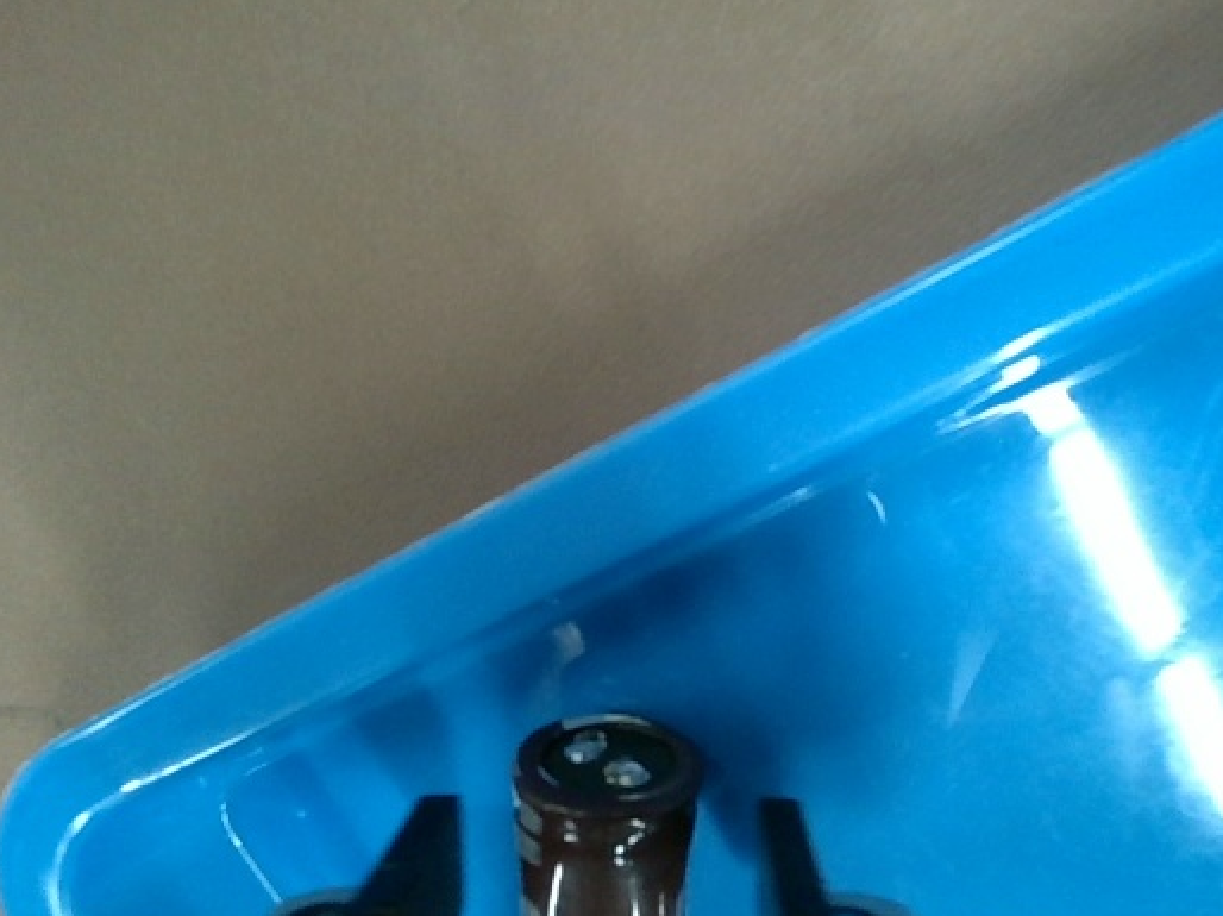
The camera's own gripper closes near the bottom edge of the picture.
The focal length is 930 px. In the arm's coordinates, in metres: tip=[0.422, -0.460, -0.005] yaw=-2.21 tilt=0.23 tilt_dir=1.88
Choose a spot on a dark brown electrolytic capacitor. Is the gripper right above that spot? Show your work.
Dark brown electrolytic capacitor: at (603, 900)
Going straight down, the gripper lands at: (606, 877)
Offset right in the picture ≈ 0.007 m
Offset up in the picture ≈ 0.022 m (measured parallel to the ground, though from here the point appears below the landing spot)
Picture right, in the arm's axes = (cos(yaw), sin(yaw)) = (cos(-2.21), sin(-2.21)) = (-0.597, -0.803)
Picture up, in the arm's axes = (-sin(yaw), cos(yaw)) = (0.803, -0.597)
Move = offset right × picture right + offset up × picture up = 0.007 × (-0.597, -0.803) + 0.022 × (0.803, -0.597) = (0.013, -0.019) m
New position = tip + move = (0.422, -0.460) + (0.013, -0.019) = (0.435, -0.479) m
Length of the move = √(0.013² + (-0.019)²) = 0.023 m
Lined up (within 0.02 m)? 0.023 ≥ 0.02, so no
